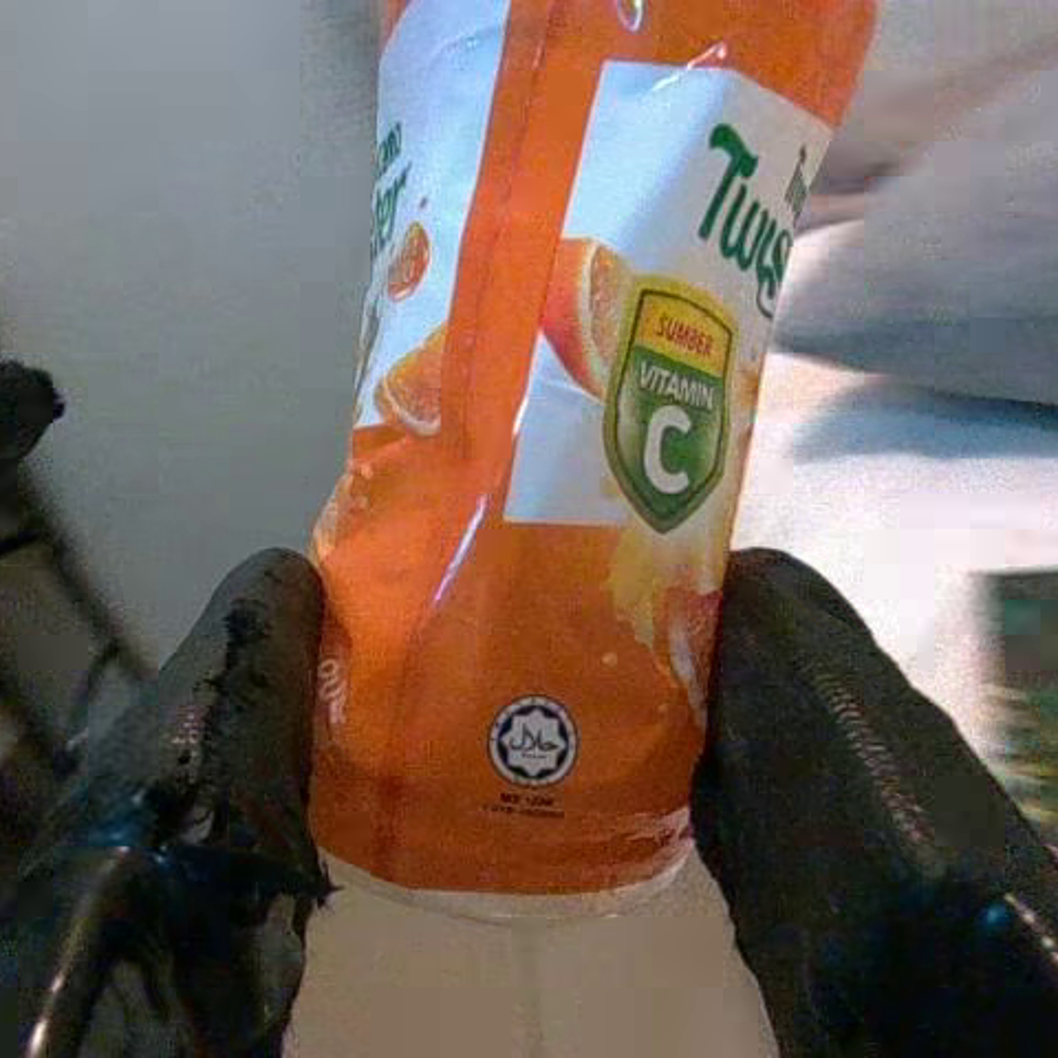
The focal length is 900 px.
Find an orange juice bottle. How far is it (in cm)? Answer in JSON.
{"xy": [596, 170], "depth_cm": 7.5}
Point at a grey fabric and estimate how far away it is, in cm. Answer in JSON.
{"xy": [986, 276], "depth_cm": 38.2}
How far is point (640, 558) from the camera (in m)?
0.08
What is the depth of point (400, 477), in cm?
8.1
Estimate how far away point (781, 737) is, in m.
0.07
